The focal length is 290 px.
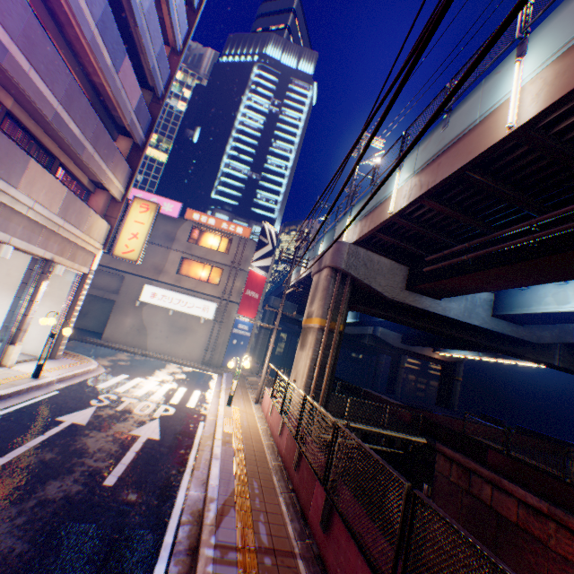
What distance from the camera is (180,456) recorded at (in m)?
7.86

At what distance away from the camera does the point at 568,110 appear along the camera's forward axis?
6.14 meters

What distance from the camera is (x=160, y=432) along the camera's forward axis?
902 centimetres

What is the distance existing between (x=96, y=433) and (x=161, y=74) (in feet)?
55.9

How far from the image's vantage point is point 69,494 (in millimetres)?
5305

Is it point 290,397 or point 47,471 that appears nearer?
point 47,471

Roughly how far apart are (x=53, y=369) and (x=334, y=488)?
1263 centimetres

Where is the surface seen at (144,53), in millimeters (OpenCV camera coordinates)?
(-6571, -10799, 13266)

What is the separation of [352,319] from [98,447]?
3023 centimetres

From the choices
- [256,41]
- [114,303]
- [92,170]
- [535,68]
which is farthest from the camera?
[256,41]

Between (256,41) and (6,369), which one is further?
(256,41)

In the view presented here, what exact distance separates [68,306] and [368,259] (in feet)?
49.2

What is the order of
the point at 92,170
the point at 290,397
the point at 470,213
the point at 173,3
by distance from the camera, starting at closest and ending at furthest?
the point at 290,397
the point at 470,213
the point at 92,170
the point at 173,3

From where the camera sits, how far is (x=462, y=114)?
857 centimetres

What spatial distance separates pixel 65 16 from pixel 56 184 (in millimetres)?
5446

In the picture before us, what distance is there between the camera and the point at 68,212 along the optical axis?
36.5 ft

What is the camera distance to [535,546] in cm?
1082

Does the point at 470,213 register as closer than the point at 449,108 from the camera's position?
No

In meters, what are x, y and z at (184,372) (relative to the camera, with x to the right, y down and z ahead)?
(-7.01, 5.84, 19.58)

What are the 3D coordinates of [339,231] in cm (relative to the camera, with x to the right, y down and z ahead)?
(327, -344, 1788)

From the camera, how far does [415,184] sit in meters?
10.2

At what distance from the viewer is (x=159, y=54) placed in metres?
14.4

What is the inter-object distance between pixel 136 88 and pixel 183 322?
1658cm
